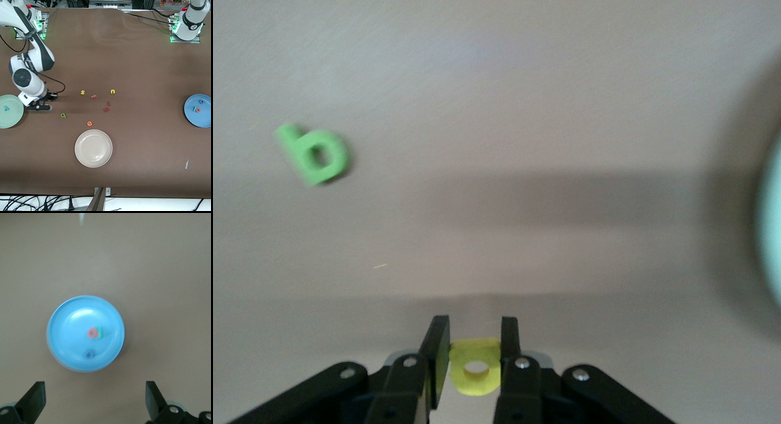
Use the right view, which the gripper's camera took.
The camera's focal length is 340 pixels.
Measured from the camera, the yellow letter seen at (475, 375) is 14.5 cm away.
In camera coordinates, the point at (235, 31) has a depth of 16.2 cm.
The depth of the point at (634, 266) is 19.2 cm.
Along the camera's viewing axis, the point at (360, 109) is 17.1 cm out.
